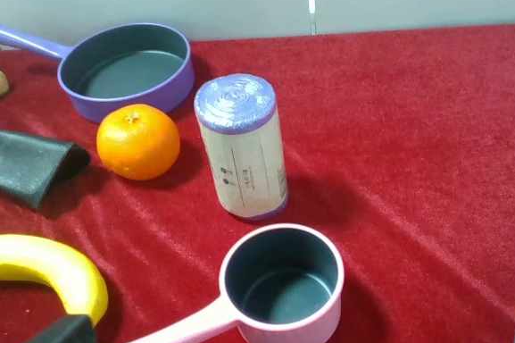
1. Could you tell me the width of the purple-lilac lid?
6.0 centimeters.
